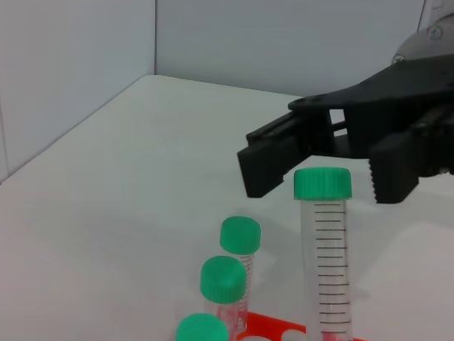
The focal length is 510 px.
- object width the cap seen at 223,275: 2.0 centimeters
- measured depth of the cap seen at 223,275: 23.1 centimeters
